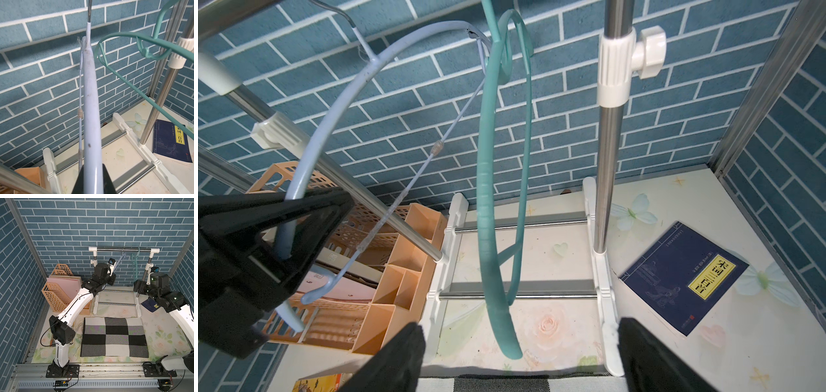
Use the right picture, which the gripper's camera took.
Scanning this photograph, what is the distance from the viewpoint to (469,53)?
0.374 meters

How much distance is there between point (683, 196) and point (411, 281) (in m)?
0.675

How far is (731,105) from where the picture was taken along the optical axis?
460mm

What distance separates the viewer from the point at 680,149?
54.5 centimetres

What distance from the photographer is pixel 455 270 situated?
22.13 inches

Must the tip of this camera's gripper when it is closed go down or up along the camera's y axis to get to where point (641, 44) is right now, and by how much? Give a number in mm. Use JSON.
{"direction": "up", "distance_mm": 164}

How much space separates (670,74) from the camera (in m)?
0.408

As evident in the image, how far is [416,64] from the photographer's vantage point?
0.388 m

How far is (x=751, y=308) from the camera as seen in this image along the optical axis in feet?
1.257

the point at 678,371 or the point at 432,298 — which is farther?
the point at 432,298

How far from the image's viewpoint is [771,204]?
465 millimetres

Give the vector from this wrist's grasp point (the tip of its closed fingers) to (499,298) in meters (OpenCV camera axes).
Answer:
(-0.010, 0.001, 0.033)

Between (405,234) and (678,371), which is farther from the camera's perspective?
(405,234)

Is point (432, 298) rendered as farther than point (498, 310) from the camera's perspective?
Yes

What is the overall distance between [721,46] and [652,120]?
144 mm

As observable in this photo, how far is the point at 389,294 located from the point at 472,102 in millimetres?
432

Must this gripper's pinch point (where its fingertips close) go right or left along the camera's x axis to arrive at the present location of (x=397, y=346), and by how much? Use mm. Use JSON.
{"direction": "left", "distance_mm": 44}

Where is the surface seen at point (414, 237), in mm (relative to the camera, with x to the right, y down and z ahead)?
(-206, 66, 450)

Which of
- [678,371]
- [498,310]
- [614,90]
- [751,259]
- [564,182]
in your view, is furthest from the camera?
[564,182]

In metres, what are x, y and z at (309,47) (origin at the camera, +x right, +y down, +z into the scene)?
(-0.340, -0.240, 0.363)

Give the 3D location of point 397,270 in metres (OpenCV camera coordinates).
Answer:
(-0.275, 0.145, 0.512)

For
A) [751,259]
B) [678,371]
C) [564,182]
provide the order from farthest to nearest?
[564,182]
[751,259]
[678,371]

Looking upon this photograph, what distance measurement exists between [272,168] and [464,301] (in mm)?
527

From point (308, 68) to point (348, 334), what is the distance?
0.539 m

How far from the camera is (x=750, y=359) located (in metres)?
0.351

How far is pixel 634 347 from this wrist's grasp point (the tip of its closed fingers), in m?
0.045

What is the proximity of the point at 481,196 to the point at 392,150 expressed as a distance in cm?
50.5
